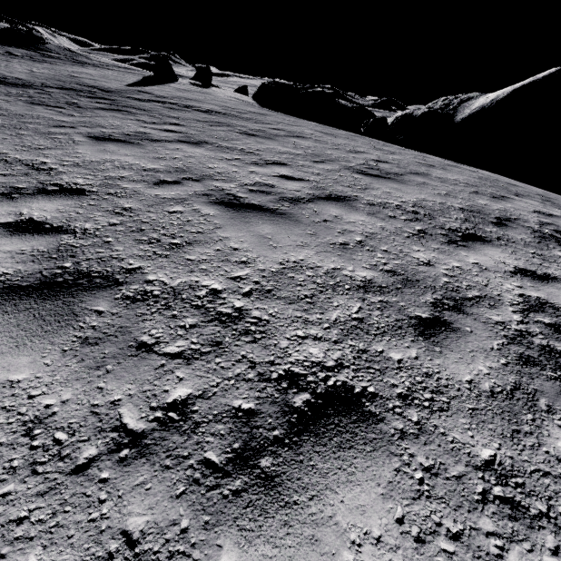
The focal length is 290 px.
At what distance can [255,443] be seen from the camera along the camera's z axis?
1.52m

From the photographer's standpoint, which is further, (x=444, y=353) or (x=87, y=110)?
(x=87, y=110)

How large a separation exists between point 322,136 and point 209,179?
293 inches

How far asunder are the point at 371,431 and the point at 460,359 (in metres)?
1.07

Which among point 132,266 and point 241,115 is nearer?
point 132,266

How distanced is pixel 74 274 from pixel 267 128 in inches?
375

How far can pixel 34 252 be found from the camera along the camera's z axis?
102 inches

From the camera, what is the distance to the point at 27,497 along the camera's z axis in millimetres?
1222

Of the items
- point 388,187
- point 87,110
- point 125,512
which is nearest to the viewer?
point 125,512

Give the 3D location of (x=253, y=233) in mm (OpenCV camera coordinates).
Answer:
(-319, -564, 3477)

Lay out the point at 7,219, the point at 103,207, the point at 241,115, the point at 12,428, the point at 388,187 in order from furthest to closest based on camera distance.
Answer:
1. the point at 241,115
2. the point at 388,187
3. the point at 103,207
4. the point at 7,219
5. the point at 12,428

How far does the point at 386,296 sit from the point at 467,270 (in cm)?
145

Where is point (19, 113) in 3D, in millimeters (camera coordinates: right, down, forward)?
(-6232, -4008, 6931)

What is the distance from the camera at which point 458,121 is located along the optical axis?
18489mm

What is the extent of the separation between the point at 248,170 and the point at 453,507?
5.59 m

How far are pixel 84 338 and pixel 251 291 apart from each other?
1242 mm

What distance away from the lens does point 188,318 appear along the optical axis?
2186mm

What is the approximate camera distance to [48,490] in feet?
4.11

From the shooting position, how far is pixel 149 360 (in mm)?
1839

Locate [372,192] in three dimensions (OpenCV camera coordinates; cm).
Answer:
(180, -172, 564)

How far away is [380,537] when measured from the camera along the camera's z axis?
4.18ft

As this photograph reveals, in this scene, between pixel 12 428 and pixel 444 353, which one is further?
pixel 444 353

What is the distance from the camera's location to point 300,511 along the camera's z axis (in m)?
1.31
